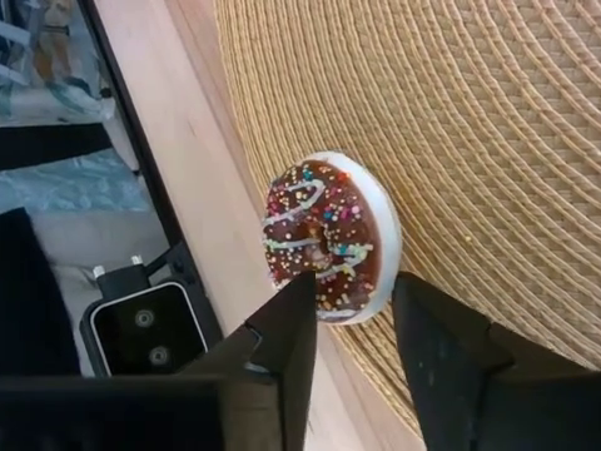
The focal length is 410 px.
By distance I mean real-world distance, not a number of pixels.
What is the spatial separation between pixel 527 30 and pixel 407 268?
0.06m

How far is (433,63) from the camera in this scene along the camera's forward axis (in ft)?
0.31

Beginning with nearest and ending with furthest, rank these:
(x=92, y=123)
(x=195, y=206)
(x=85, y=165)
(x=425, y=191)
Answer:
(x=425, y=191), (x=195, y=206), (x=85, y=165), (x=92, y=123)

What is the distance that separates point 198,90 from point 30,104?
2470 millimetres

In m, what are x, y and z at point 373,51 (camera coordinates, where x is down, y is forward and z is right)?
(-0.046, 0.107, 0.020)

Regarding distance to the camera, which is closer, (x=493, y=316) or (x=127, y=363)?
(x=493, y=316)

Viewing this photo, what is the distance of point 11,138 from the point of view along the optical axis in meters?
2.01

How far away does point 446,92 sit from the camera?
0.10 m

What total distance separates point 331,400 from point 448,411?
9.2cm

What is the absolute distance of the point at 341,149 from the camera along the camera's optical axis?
0.12 metres

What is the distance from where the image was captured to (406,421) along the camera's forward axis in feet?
0.42

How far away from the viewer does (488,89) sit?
88mm

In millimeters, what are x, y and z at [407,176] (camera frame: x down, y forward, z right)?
(-13, 107, 29)

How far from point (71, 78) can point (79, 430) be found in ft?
9.17

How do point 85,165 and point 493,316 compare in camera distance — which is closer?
point 493,316

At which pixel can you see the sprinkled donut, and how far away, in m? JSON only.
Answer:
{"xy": [328, 238], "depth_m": 0.107}

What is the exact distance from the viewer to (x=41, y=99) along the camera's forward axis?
2213mm

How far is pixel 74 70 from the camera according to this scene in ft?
7.69
